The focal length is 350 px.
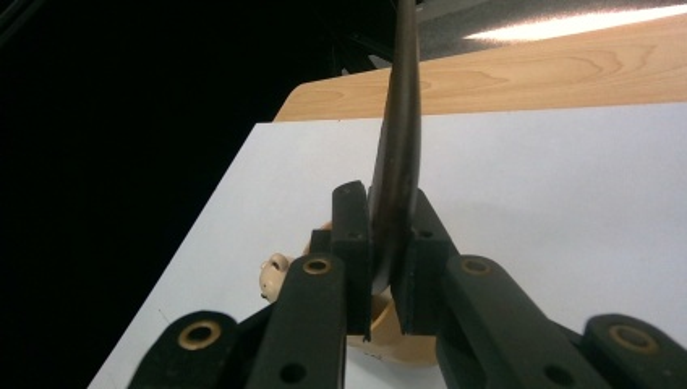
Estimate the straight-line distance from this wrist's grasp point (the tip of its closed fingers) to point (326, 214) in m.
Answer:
0.236

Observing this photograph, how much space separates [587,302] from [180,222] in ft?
3.671

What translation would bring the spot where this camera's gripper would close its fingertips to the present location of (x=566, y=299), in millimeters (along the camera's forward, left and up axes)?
(76, -111, -50)

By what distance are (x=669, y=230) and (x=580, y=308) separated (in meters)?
0.058

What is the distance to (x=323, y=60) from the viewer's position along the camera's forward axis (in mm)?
1378

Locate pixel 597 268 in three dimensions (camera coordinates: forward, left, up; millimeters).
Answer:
(187, -136, -40)

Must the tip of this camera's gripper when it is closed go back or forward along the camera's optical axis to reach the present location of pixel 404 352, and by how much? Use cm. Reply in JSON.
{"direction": "forward", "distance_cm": 7.4}

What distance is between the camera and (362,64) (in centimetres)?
144.3

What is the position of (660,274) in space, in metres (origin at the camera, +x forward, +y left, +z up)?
(0.170, -0.154, -0.039)

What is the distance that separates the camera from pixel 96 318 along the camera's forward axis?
0.983m

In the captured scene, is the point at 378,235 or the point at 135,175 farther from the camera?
the point at 135,175

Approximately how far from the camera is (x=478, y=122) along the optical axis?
0.287 metres

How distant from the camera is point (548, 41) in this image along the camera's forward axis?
0.313m

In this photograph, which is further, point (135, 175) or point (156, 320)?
point (135, 175)

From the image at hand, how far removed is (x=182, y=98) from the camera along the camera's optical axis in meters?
1.050

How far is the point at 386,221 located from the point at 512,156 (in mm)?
207

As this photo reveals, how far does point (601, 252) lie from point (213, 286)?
36.7 centimetres

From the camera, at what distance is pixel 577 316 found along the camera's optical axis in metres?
0.181

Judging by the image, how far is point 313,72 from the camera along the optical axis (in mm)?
1359

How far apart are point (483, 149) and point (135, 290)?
1.104 metres

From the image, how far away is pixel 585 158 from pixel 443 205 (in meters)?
0.095

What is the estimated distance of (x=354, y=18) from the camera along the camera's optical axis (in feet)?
4.423

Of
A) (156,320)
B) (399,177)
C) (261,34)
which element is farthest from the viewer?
(261,34)

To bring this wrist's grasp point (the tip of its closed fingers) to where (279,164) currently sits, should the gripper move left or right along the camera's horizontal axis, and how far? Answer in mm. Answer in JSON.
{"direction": "left", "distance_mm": 90}

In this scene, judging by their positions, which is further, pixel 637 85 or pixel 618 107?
pixel 637 85

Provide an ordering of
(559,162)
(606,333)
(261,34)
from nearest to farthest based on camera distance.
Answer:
(606,333)
(559,162)
(261,34)

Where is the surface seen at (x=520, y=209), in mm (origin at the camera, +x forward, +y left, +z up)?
(228, -116, -10)
